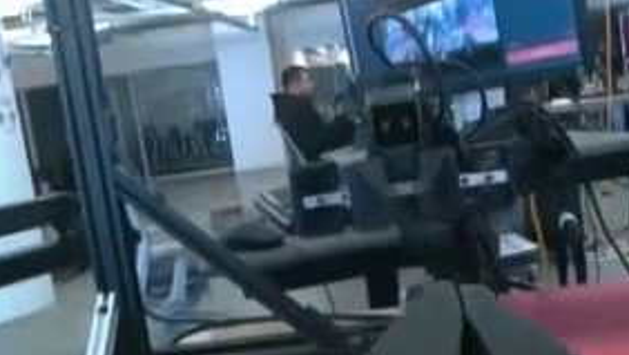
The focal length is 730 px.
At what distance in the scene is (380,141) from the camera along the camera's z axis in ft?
2.04

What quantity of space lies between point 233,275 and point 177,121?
4.07m

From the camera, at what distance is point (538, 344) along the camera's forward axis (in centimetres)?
8.0

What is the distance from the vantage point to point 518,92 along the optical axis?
1.05 m

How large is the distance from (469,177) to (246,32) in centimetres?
423.4

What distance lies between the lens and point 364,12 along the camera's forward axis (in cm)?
134.5

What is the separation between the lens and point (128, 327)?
2.536 ft

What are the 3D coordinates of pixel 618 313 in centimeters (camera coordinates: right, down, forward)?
(29.1, 13.0, 66.5)

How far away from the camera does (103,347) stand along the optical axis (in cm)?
73.1

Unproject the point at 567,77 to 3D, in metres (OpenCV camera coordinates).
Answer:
(0.348, -0.138, 0.972)

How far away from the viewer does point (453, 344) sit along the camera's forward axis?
3.21 inches

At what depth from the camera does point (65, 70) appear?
74.9cm

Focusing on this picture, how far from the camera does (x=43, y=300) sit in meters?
3.88

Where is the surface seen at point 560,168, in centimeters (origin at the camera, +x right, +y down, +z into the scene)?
(32.6, -1.2, 93.3)

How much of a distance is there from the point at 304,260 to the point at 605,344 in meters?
0.47
